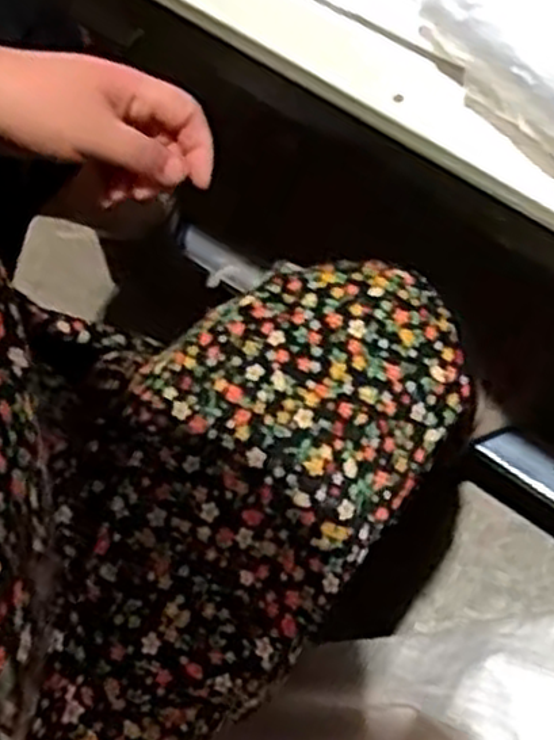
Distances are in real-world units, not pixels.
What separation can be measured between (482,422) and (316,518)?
0.441 m

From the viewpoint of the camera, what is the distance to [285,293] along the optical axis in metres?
0.535

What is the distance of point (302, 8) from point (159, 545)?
352 mm

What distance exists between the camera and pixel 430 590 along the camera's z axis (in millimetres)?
1033

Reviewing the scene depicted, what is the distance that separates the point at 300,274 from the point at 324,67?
0.142 meters

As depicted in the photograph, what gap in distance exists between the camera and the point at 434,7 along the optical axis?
546mm

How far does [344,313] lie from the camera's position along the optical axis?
0.518 meters

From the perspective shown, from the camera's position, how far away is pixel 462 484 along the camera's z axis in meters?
1.086

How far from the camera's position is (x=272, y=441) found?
0.490 metres

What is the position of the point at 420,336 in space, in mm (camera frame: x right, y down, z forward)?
(79, -18, 516)

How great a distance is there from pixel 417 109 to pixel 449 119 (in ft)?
0.066

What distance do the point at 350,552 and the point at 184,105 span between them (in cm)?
25.7

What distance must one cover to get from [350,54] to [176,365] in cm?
22.7

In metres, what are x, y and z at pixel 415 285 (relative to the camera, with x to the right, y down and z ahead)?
(0.079, -0.048, 0.535)

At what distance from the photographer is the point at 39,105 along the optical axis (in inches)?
19.11

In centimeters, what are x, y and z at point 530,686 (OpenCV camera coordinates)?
(14.4, 17.9, 53.4)

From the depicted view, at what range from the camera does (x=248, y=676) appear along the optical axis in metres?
0.472

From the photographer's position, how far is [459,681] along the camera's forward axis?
1.770 feet
